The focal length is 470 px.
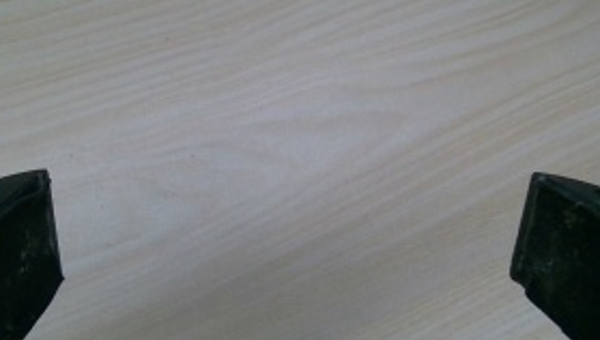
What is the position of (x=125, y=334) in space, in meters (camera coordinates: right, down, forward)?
(-0.062, 0.059, 0.159)

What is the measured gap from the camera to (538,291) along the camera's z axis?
92 millimetres

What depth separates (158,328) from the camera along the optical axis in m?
0.16

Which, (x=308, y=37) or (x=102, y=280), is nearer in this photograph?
(x=102, y=280)

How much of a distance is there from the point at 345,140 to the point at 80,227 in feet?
0.37

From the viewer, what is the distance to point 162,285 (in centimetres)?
16.7

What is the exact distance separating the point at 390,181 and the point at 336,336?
67 millimetres

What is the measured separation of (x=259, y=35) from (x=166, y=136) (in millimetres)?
66

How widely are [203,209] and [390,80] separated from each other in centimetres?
10.3

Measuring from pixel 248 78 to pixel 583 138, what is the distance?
0.500 ft

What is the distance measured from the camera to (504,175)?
0.21 meters

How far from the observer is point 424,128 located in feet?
0.69

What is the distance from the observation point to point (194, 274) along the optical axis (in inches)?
6.73

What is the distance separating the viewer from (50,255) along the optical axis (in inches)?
3.35

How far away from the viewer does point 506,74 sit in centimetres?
23.0

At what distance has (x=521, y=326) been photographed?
0.600 ft

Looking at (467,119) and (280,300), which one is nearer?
(280,300)

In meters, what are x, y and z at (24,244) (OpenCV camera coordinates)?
(-0.048, 0.013, 0.076)

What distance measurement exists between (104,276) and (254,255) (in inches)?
2.23

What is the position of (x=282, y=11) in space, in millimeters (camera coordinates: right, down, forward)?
(-9, -75, 225)

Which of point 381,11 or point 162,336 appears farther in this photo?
point 381,11
